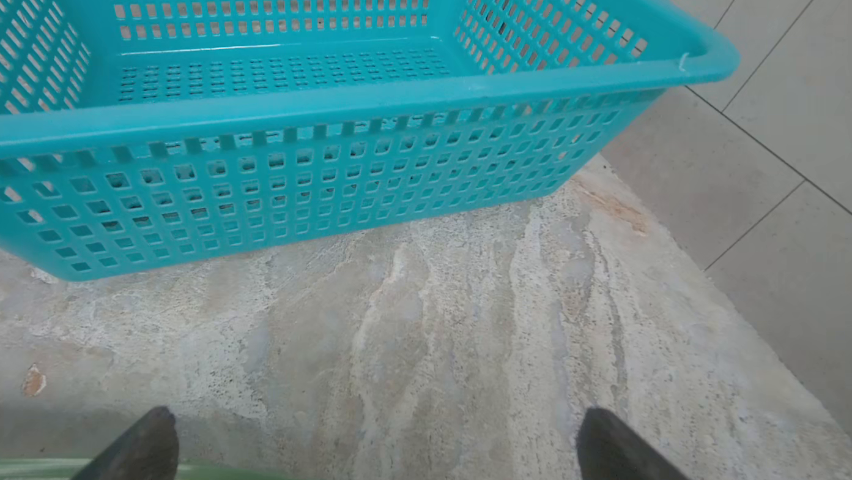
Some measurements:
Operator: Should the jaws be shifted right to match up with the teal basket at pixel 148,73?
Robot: no
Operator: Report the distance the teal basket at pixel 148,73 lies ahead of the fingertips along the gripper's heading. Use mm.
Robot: 259 mm or so.
